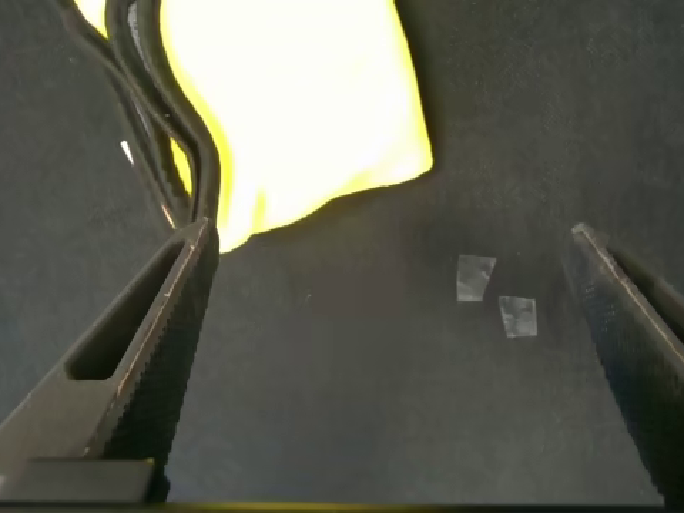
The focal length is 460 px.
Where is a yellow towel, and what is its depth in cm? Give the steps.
Location: (301, 116)
Edge pixels: (205, 123), (412, 66)
Size in pixels = √((412 − 205)² + (123 − 66)²) = 215 px
Actual size ≈ 9.9 cm
Depth = focal length × actual size ÷ size in pixels = 460 × 9.9 ÷ 215 = 21.2 cm
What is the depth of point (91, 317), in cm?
31.2
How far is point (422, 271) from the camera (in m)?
0.273
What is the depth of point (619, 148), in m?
0.240
